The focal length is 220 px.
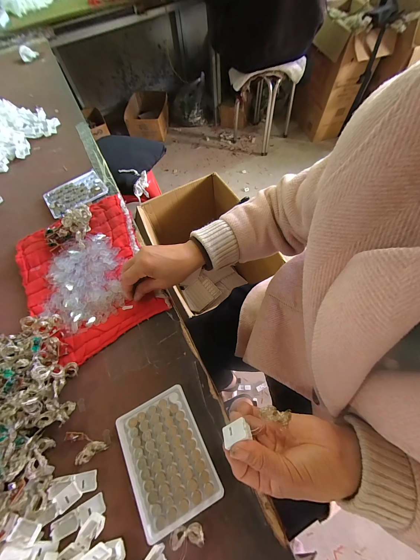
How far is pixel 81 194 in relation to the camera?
0.495 m

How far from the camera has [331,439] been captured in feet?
0.703

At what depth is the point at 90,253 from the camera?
1.353ft

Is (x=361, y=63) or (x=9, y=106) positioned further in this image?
(x=361, y=63)

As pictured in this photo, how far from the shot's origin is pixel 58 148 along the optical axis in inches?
23.27

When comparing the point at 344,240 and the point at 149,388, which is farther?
the point at 149,388

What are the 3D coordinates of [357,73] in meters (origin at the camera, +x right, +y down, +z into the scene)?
(0.849, -1.195, 1.251)

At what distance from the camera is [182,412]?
0.288m

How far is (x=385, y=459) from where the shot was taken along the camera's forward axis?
0.671ft

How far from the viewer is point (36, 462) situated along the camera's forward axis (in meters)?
0.275

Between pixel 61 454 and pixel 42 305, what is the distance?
229mm

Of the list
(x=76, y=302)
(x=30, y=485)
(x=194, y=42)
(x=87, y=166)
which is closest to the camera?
(x=30, y=485)

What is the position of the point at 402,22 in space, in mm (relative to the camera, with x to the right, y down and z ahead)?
(910, -1218, 1024)

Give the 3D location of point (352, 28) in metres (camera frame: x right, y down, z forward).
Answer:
(0.725, -1.280, 1.104)

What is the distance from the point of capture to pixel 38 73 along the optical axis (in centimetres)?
85.6

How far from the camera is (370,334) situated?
0.170m

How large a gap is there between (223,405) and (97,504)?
0.184m

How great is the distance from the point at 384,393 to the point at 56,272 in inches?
19.54

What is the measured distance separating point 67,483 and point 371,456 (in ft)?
1.133

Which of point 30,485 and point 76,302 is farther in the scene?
point 76,302

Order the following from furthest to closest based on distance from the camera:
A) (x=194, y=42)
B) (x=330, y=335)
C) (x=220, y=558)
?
1. (x=194, y=42)
2. (x=220, y=558)
3. (x=330, y=335)

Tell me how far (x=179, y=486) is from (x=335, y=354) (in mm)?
236

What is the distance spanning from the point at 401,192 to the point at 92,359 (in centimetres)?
41.7
